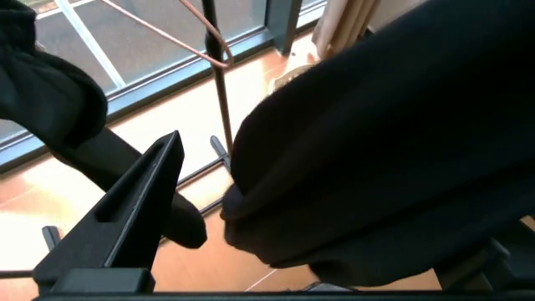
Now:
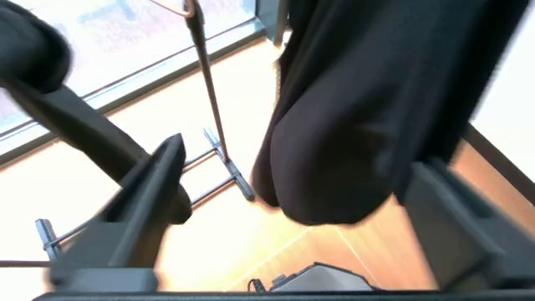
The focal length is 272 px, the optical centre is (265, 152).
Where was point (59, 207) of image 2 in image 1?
[66, 215]
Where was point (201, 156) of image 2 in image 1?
[205, 168]
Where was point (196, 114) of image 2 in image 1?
[203, 123]
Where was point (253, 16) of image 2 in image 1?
[262, 25]
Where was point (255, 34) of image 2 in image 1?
[264, 44]
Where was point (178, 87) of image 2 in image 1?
[186, 96]
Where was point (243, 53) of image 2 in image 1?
[252, 62]
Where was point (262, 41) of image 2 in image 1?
[271, 51]
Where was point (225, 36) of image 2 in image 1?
[234, 45]
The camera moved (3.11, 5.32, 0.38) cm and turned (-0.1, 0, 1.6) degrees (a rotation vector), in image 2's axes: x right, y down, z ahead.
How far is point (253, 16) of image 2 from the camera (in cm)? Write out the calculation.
Same point in image 1: (262, 25)
Lens distortion: small
Corrected for the turn = (262, 25) rotated by (0.1, 0, -1.6) degrees = (258, 25)
Disparity in y = 25 − 16 = 9 px, too small to triangulate
Estimated depth ≈ 150.4 cm
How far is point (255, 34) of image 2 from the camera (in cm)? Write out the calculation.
Same point in image 1: (264, 44)
Lens distortion: small
Corrected for the turn = (264, 44) rotated by (0.1, 0, -1.6) degrees = (261, 44)
Disparity in y = 44 − 34 = 10 px
Pixels from centre = 44 − 152 = -108 px
Depth = (focal length × move down − pixels from centre × move ahead) ÷ disparity = (272 × 5.32 − (-108) × 0.38) ÷ 10 = (1447.04 − (-41.04)) ÷ 10 = 1488.08 ÷ 10 = 148.8 cm
